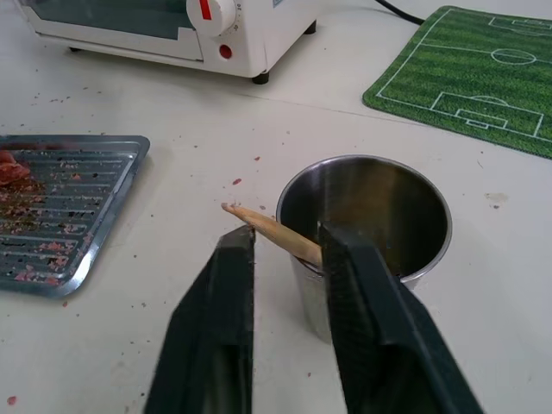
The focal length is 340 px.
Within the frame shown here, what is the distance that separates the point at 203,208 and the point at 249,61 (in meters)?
0.143

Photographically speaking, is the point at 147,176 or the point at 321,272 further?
the point at 147,176

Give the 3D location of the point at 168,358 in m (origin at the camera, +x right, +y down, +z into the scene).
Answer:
(-0.017, 0.026, 0.058)

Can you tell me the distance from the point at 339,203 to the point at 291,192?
0.103 feet

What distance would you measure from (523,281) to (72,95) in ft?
1.424

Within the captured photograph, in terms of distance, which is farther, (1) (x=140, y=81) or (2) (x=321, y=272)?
(1) (x=140, y=81)

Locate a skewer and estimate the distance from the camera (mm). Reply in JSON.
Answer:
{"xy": [274, 229], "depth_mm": 110}

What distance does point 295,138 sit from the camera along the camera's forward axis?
289 millimetres

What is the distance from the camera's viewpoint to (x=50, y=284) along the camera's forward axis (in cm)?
20.6

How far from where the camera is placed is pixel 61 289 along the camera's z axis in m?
0.202

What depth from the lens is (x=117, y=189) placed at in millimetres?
254

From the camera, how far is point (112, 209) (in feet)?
0.794

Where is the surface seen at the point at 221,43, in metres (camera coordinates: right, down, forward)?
(-0.043, -0.142, 0.298)

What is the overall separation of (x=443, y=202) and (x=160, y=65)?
364 millimetres

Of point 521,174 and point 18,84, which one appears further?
point 18,84

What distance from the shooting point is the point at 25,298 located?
20.9 centimetres

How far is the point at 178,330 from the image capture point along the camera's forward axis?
0.063 metres

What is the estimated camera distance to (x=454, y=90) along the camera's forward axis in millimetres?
309
